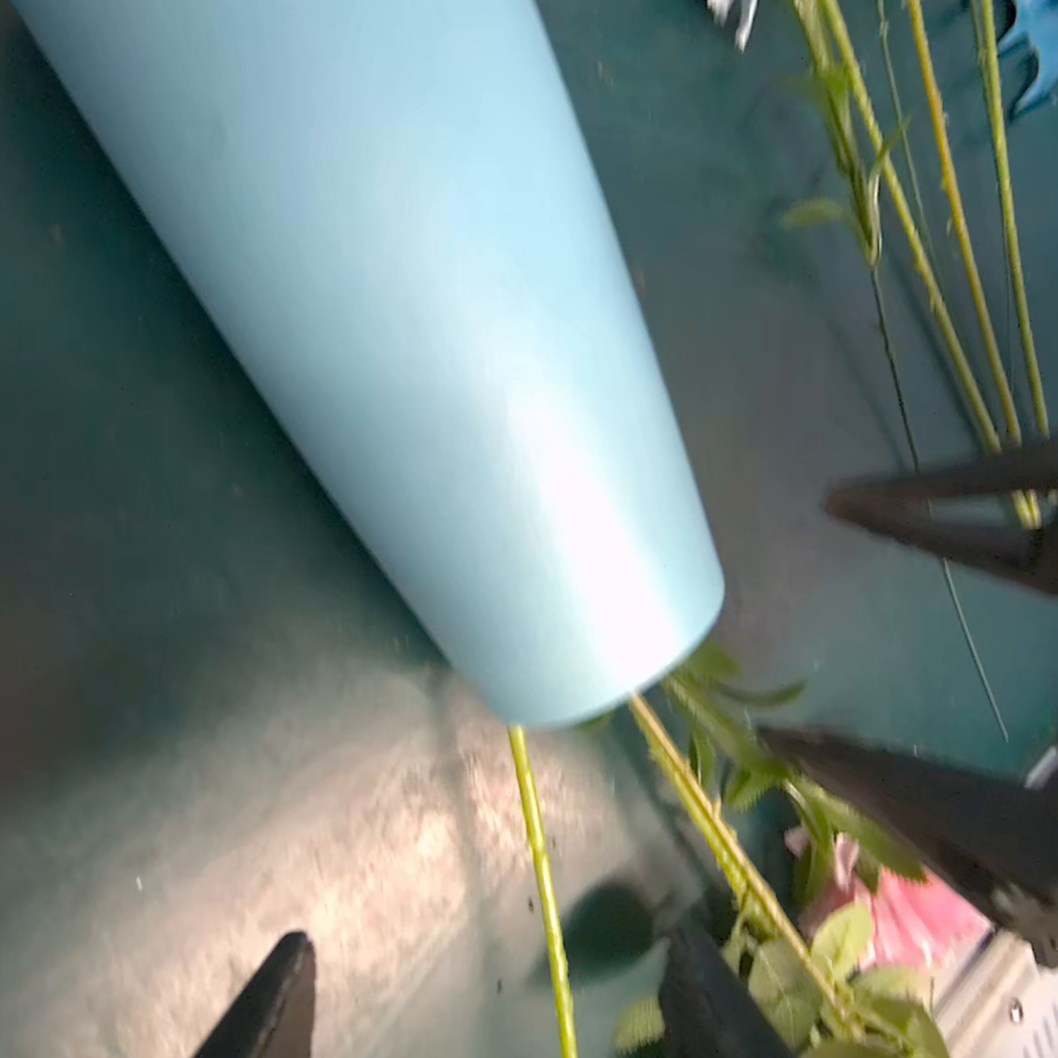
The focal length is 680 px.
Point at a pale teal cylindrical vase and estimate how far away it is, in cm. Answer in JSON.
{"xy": [303, 61], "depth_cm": 10.9}
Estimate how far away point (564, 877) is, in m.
0.220
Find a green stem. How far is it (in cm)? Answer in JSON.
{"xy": [565, 1011], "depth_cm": 20.0}
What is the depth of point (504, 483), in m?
0.137
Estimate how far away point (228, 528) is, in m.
0.177
